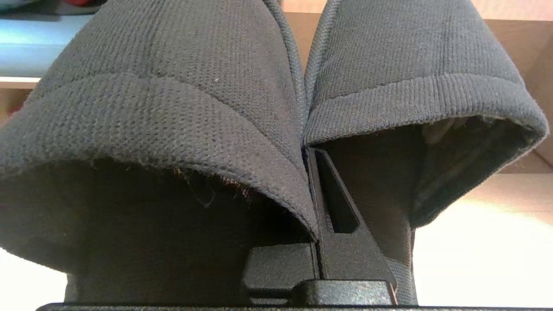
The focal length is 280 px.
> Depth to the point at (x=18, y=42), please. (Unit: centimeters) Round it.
Maybe 64 cm.
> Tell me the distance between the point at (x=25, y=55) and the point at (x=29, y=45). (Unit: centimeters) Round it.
About 3 cm apart.
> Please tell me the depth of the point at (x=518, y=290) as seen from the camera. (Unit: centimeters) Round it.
73 cm from the camera.
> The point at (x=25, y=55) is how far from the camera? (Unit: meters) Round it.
I'd estimate 0.65 m.
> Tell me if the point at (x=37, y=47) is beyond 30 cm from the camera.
yes
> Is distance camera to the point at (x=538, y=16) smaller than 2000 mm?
yes
